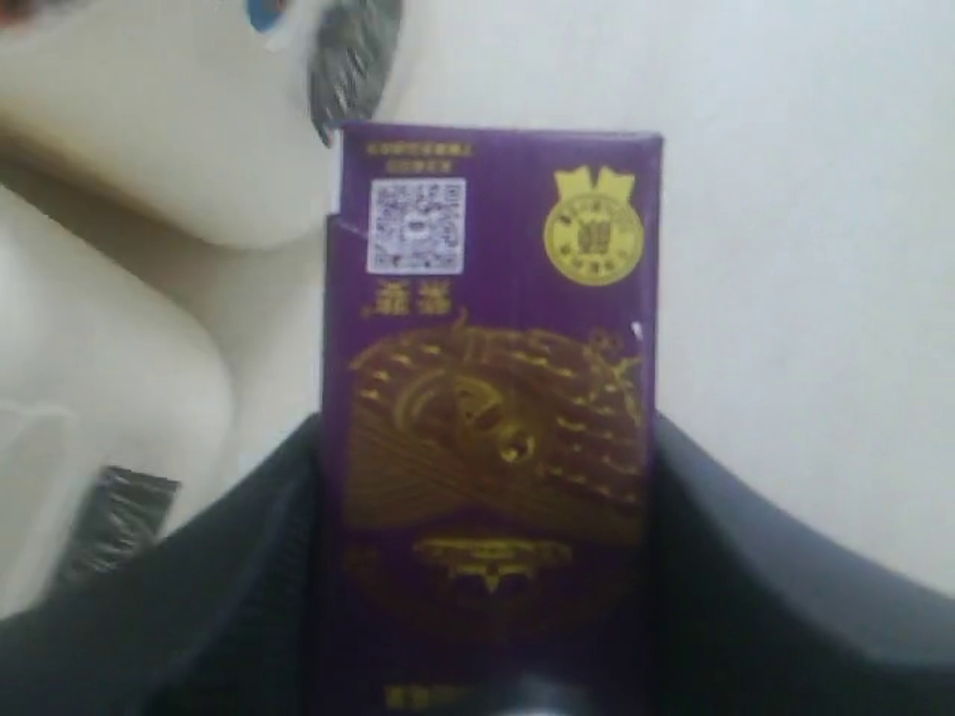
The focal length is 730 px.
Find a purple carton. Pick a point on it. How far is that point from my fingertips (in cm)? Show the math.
Where the fingertips would meet: pixel (485, 520), depth ≈ 12.0 cm
Purple carton: pixel (493, 269), depth ≈ 10.2 cm
Forward = object depth − fingertip depth = 10.2 − 12.0 = -1.8 cm
Right of the fingertips ≈ 0.1 cm
Down from the fingertips ≈ -4.0 cm
Total distance = √(forward² + right² + down²) = √((-1.8)² + 0.1² + (-4.0)²) = 4.4 cm
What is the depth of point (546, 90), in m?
0.30
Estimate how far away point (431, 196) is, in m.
0.10
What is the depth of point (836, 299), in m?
0.26
